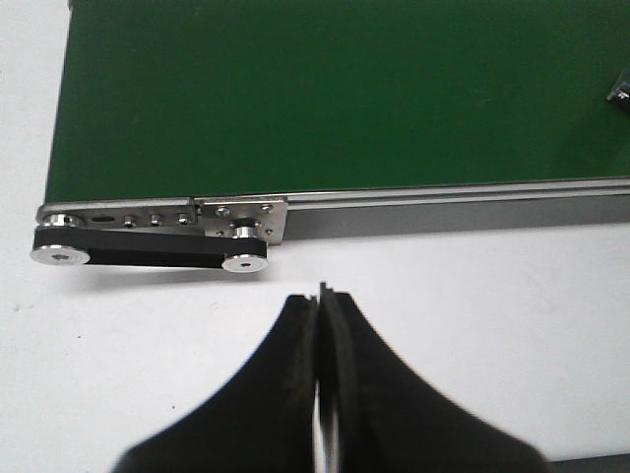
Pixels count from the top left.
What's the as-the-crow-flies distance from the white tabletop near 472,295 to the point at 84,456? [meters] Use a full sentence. A string stretched from the white tabletop near 472,295 to the point at 84,456 would measure 0.258 m.
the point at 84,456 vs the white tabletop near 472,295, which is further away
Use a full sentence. As for the point at 84,456 and the white tabletop near 472,295, the farther away is the white tabletop near 472,295.
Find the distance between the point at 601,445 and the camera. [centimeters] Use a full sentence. The z-distance from the camera to the point at 601,445 is 29.9 cm.
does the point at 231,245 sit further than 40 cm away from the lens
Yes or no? No
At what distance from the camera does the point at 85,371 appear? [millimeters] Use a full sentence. Measured from the camera, the point at 85,371 is 289 mm away.
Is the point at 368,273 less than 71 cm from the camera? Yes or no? Yes
